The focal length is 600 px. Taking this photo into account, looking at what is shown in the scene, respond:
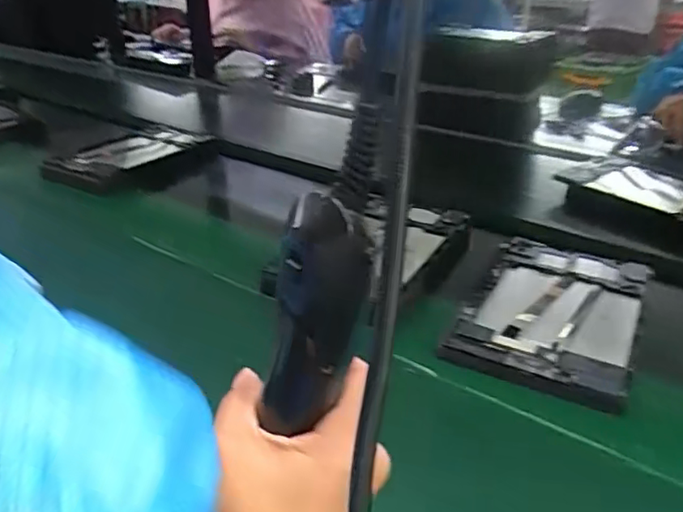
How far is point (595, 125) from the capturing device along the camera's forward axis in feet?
3.70

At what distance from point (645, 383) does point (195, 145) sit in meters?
0.80

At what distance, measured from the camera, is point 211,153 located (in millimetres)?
1041

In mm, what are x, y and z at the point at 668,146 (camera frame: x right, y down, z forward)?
(541, -182, 988)

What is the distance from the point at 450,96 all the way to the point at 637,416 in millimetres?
827

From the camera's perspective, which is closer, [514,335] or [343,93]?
[514,335]

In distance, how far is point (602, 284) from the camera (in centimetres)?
61.7

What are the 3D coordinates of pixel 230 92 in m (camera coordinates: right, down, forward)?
(-0.291, -0.427, 1.561)

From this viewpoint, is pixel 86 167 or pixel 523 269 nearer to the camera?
pixel 523 269

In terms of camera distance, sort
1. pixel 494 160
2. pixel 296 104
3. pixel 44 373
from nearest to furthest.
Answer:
pixel 44 373
pixel 494 160
pixel 296 104

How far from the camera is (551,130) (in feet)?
3.83

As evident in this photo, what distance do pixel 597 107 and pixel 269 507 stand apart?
47.15 inches

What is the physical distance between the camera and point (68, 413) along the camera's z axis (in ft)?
0.53

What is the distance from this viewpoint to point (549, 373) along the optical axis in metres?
0.48

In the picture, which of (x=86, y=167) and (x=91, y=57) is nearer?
(x=86, y=167)

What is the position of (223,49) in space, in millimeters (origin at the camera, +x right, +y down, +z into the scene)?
(-375, -653, 1889)

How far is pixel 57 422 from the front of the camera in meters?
0.16

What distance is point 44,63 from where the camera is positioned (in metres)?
1.93

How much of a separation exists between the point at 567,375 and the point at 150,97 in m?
1.50

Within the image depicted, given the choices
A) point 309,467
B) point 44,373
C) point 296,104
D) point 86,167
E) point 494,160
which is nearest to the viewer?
point 44,373

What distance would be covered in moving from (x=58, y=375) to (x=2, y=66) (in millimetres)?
2211

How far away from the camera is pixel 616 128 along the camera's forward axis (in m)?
1.15

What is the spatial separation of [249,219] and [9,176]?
1.473 feet
